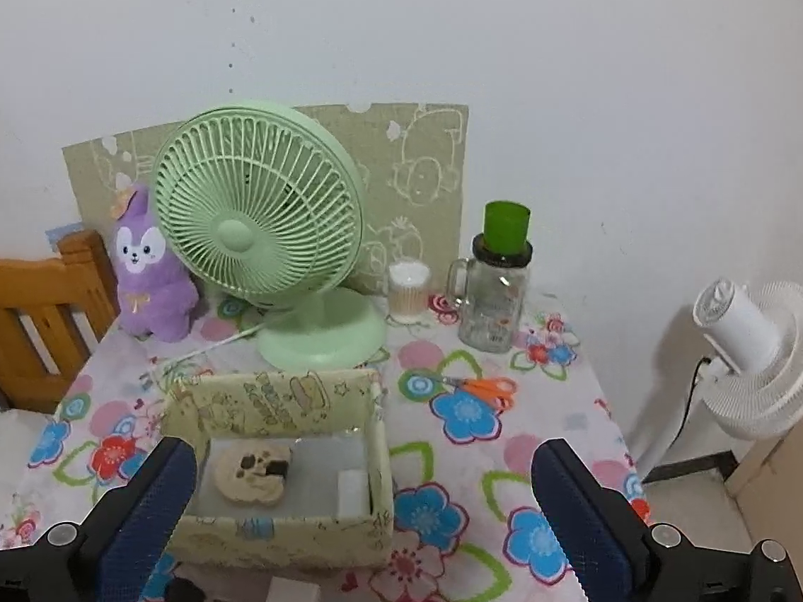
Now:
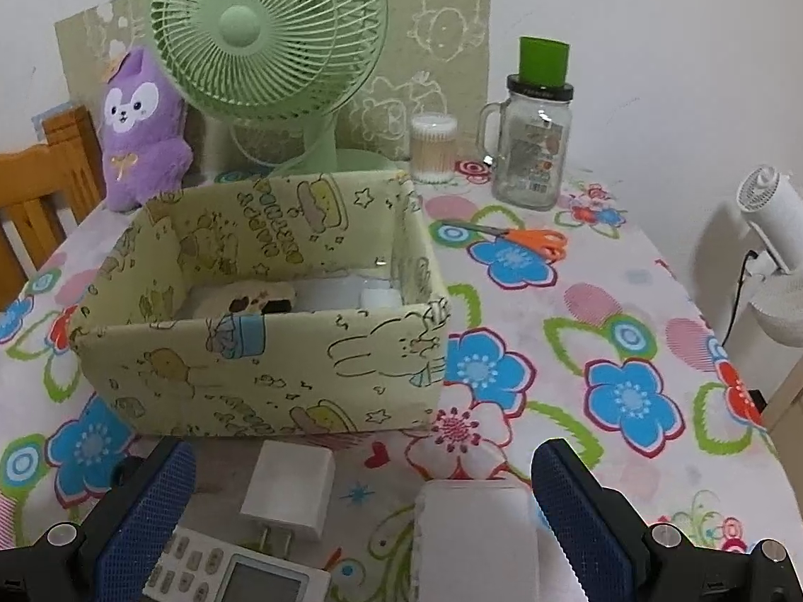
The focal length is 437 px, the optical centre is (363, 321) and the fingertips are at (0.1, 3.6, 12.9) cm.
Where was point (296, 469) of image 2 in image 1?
[295, 597]
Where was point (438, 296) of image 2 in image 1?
[383, 507]
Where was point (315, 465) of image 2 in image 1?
[307, 595]
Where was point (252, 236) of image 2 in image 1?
[256, 411]
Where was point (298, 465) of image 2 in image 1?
[296, 594]
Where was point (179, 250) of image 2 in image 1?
[198, 417]
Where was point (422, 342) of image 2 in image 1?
[374, 532]
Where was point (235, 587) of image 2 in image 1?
out of view
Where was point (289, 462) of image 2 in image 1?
[290, 593]
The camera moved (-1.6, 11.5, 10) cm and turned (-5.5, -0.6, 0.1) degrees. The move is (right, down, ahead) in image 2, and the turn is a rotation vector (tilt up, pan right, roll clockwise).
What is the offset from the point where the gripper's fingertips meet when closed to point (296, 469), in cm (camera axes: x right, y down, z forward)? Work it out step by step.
In image 1: (295, 597)
Lens distortion: too large to triangulate
Depth ≈ 21.7 cm
Right of the camera ≈ -3.5 cm
Down from the camera ≈ 7.7 cm
Offset = (right, down, depth) - fingertips = (-3.5, 7.7, 21.7) - (0.1, 3.6, 12.9) = (-3.6, 4.1, 8.8) cm
Between the fingers? no
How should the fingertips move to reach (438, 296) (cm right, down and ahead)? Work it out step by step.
In image 1: (383, 507)
Lens distortion: too large to triangulate
Depth ≈ 19.7 cm
Right of the camera = (x - centre x) × depth / focal length = (438 - 363) × 19.7 / 437 = 3.4 cm
Down from the camera = (y - centre y) × depth / focal length = (296 - 321) × 19.7 / 437 = -1.1 cm
Offset = (right, down, depth) - fingertips = (3.4, -1.1, 19.7) - (0.1, 3.6, 12.9) = (3.3, -4.7, 6.8) cm
Between the fingers? no
